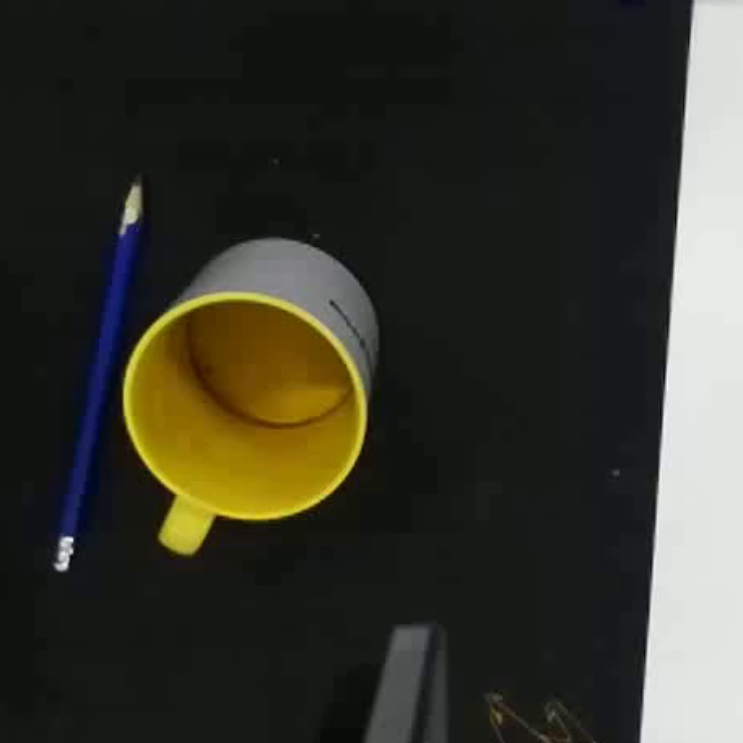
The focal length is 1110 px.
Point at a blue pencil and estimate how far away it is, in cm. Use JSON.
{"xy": [132, 205], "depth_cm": 44.0}
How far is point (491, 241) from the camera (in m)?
0.459
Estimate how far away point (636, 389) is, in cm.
49.2
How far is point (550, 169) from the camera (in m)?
0.448
